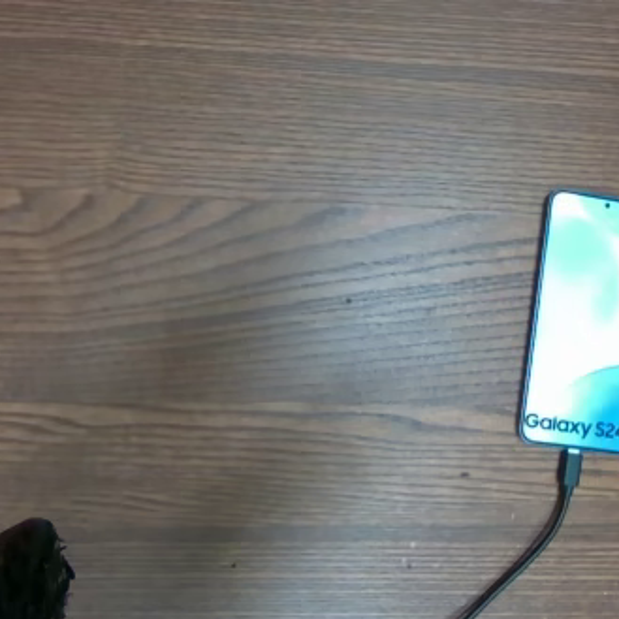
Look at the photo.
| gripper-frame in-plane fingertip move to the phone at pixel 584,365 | 138 mm right; 110 mm down |
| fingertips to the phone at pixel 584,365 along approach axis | 264 mm |
